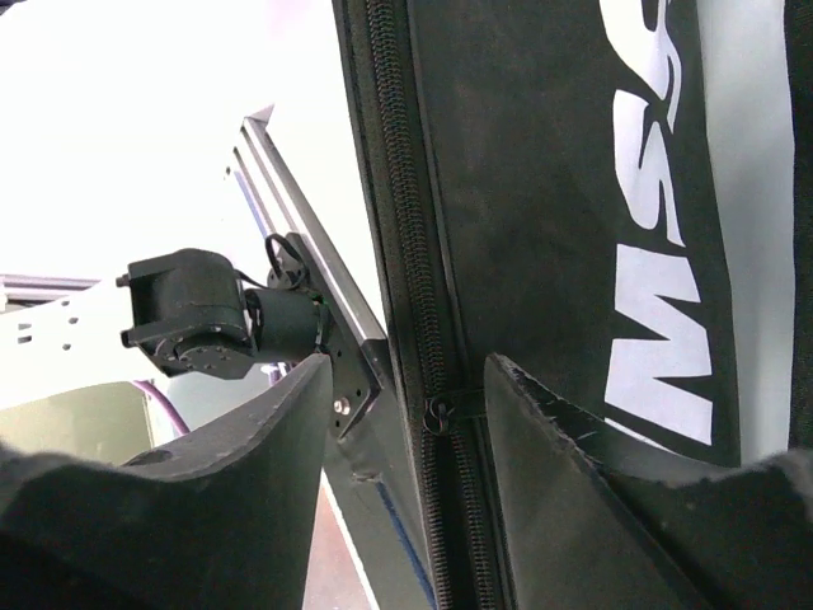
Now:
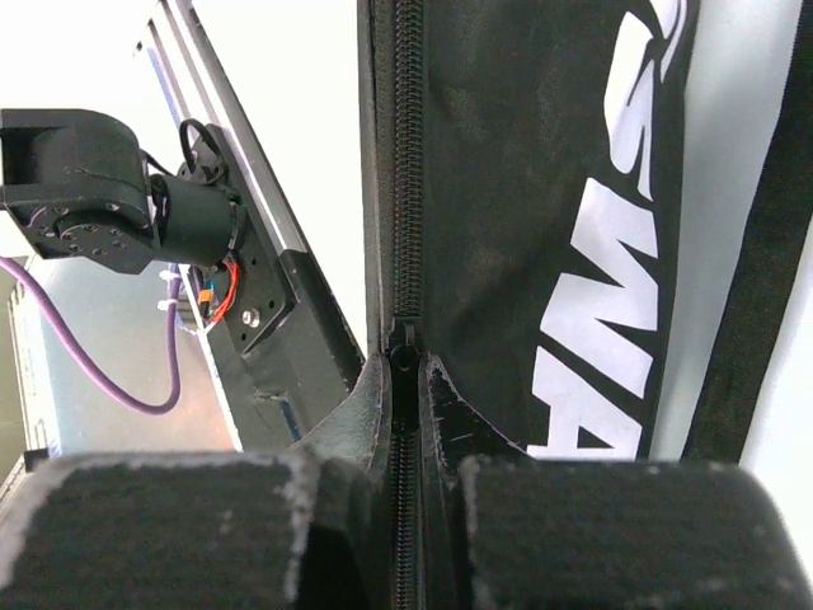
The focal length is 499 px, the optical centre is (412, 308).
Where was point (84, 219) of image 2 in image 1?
[195, 343]
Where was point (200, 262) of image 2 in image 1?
[293, 358]
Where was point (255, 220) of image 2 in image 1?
[337, 315]
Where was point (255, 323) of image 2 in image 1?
[346, 410]
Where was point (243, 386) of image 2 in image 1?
[342, 470]
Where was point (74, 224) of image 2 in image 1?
[188, 348]
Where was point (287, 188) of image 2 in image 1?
[361, 283]
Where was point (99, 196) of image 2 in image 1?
[204, 322]
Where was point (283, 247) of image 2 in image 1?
[363, 337]
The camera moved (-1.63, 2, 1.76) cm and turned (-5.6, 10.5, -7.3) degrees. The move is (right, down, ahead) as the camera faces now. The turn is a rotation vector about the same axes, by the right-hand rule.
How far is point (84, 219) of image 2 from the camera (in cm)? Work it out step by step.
In image 1: (195, 343)
Lens distortion: small
Corrected for the turn = (195, 343) rotated by (5.6, -10.5, 7.3) degrees = (76, 258)
Shift in y = 258 - 219 = 39 px
Pixels from centre = 258 - 308 = -50 px
Depth = (focal length × move down - pixels from centre × move ahead) / shift = (499 × 2 - (-50) × 1.76) / 39 = (998 - (-88)) / 39 = 1086 / 39 = 27.8 cm
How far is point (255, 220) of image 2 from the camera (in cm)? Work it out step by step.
In image 1: (337, 315)
Lens distortion: small
Corrected for the turn = (337, 315) rotated by (5.6, -10.5, 7.3) degrees = (242, 249)
Shift in y = 249 - 220 = 29 px
Pixels from centre = 249 - 308 = -59 px
Depth = (focal length × move down - pixels from centre × move ahead) / shift = (499 × 2 - (-59) × 1.76) / 29 = (998 - (-103.84)) / 29 = 1101.84 / 29 = 38.0 cm
